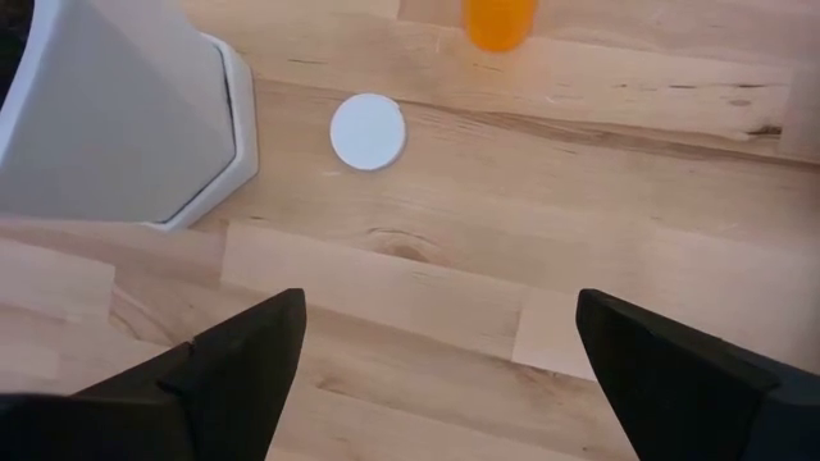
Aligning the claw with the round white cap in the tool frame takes 1.4 inches left and 1.0 inches up.
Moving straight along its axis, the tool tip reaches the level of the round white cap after 6.2 inches.
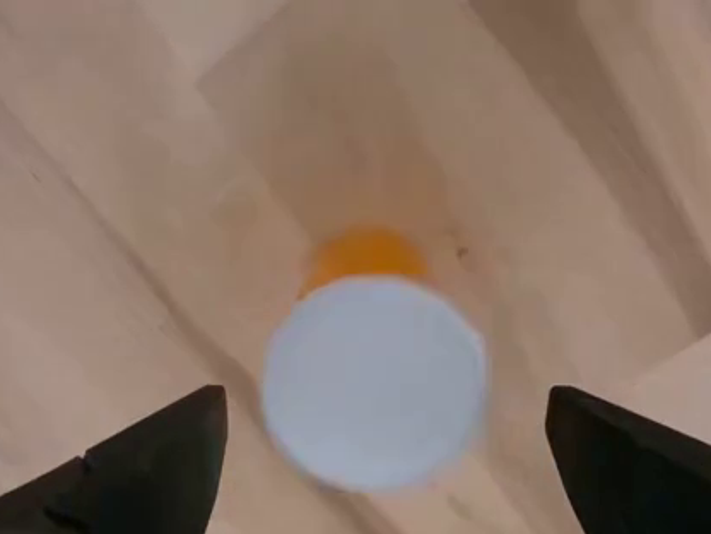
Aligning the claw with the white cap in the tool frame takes 0.2 inches left and 0.2 inches up.
